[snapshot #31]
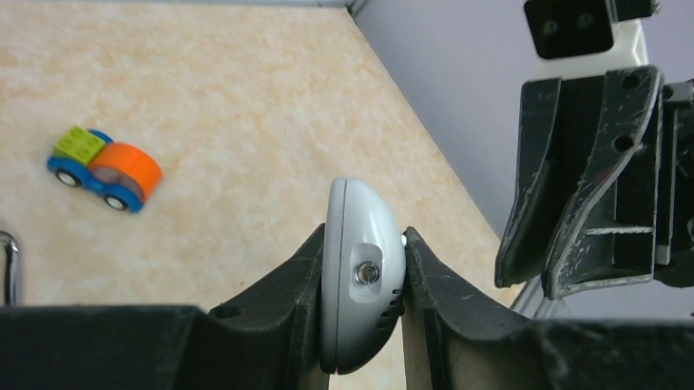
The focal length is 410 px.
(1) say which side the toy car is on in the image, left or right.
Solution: left
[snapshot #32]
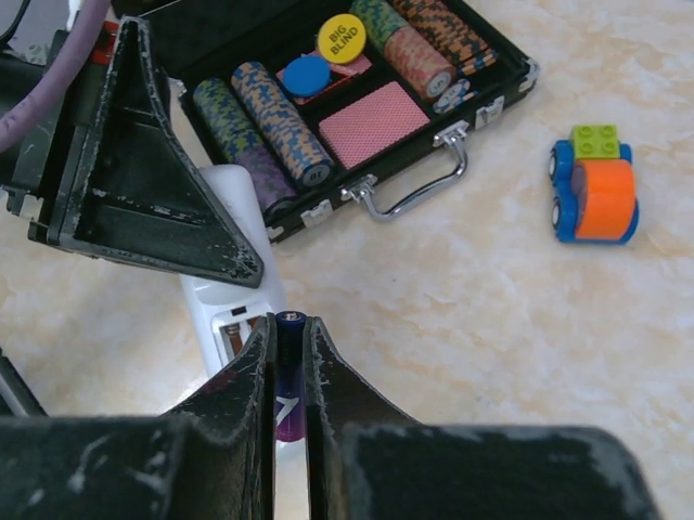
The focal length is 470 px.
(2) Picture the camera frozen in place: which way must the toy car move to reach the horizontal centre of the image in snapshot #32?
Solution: left
